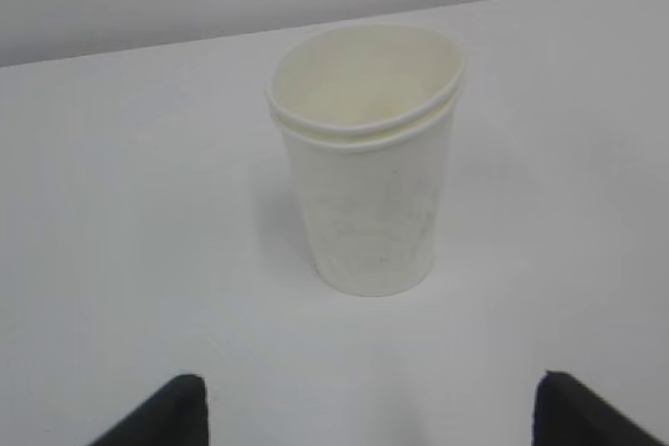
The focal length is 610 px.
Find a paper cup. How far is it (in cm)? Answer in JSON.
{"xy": [366, 160], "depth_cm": 19.4}
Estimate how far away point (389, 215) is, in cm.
21.5
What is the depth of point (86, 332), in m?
0.246
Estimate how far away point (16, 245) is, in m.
0.286
